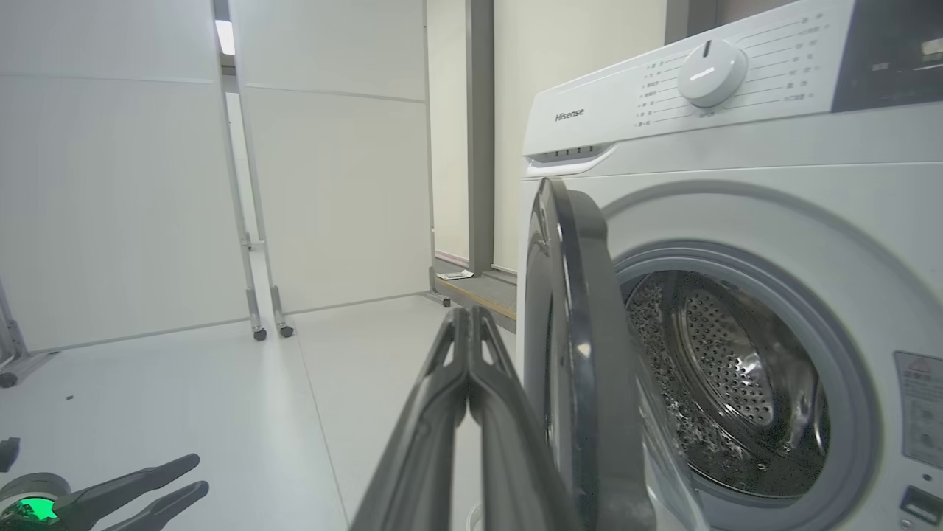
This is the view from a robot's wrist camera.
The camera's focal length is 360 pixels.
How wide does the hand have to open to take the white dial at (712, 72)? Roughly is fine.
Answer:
Around 6 centimetres
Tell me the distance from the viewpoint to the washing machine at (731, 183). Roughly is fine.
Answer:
Around 34 centimetres
